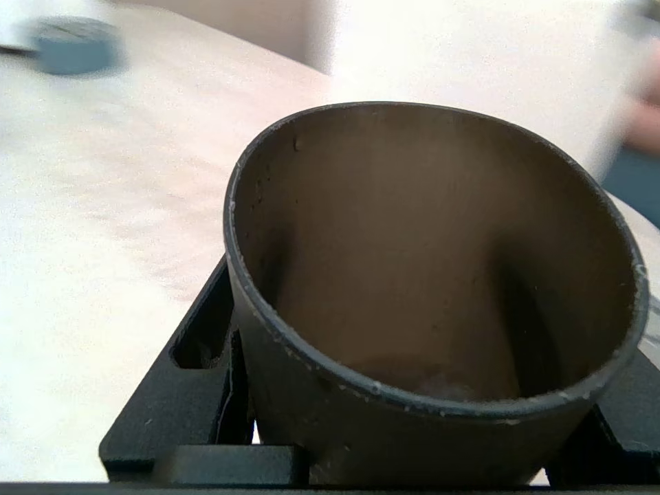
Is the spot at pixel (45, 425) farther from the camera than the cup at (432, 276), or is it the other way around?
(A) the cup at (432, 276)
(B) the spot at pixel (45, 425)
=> B
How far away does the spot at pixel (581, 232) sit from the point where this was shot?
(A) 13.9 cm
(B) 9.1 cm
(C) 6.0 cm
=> B
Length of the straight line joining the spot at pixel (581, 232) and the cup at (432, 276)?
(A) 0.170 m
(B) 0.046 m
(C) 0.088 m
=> B
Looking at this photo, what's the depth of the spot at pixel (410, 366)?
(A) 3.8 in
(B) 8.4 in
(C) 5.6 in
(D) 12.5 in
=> C
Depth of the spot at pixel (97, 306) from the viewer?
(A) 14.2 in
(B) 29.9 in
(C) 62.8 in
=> A
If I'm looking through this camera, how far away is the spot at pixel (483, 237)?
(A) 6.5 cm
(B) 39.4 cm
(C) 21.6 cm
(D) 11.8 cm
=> D
